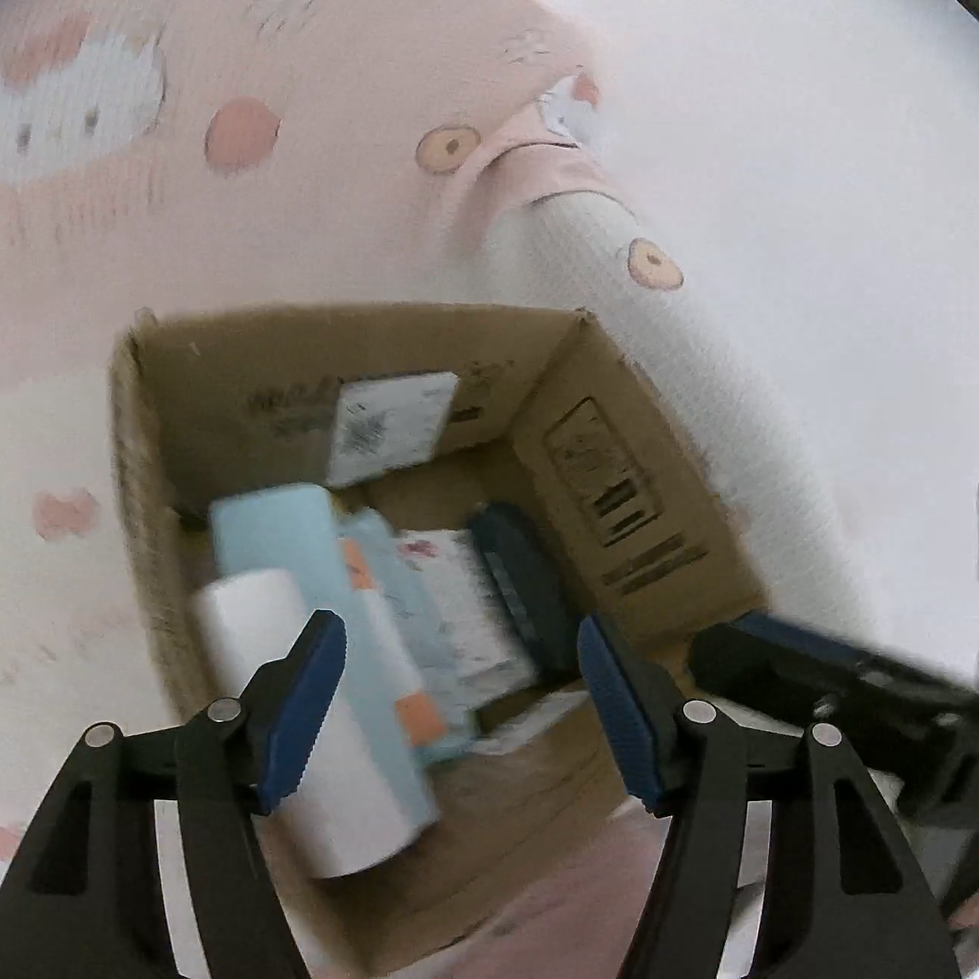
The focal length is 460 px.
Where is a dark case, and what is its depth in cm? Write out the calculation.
Position in the image: (524, 580)
Opposite edges: (501, 606), (561, 576)
Apparent size = sqrt((561 - 501)**2 + (606 - 576)**2) = 67 px
Real size ~ 5.4 cm
Distance = focal length * real size / apparent size = 460 * 5.4 / 67 = 37.1 cm
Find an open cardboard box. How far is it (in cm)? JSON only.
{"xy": [637, 482], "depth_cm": 30.3}
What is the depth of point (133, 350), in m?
0.142
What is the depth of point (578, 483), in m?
0.342
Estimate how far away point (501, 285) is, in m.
0.408
